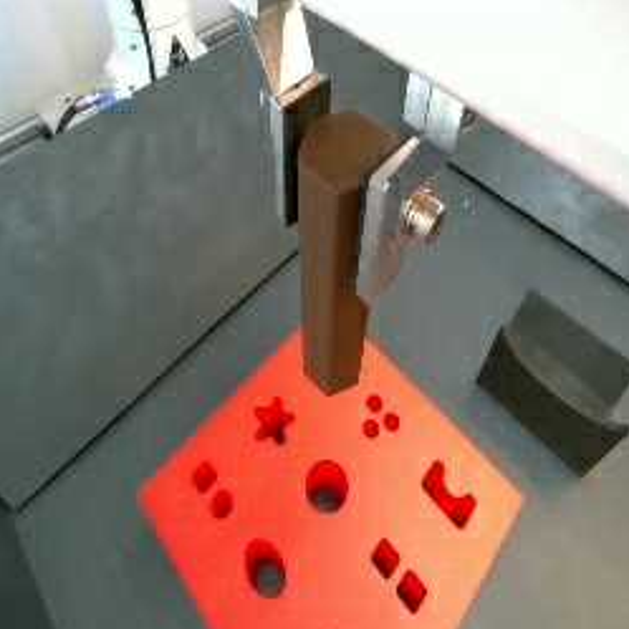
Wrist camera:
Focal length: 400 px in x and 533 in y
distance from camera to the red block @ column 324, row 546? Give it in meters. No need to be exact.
0.31m

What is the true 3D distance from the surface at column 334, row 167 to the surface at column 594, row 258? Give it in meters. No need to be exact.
0.54m

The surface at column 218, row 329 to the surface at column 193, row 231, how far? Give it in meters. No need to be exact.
0.09m

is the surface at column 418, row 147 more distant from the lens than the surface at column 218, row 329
no

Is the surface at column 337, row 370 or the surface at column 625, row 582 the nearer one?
the surface at column 337, row 370

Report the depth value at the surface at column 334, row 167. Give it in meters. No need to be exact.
0.13m

